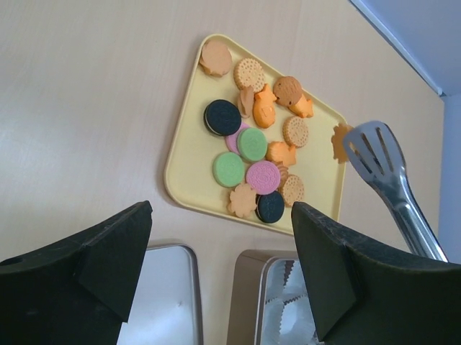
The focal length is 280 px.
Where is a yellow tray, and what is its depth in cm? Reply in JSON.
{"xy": [192, 187], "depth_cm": 33.3}
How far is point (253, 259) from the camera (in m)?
0.34
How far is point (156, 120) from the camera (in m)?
0.31
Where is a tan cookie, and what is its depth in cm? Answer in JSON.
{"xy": [215, 60], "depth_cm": 34.4}
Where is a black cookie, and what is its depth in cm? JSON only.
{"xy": [221, 115], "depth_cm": 34.3}
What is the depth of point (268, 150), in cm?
38.6
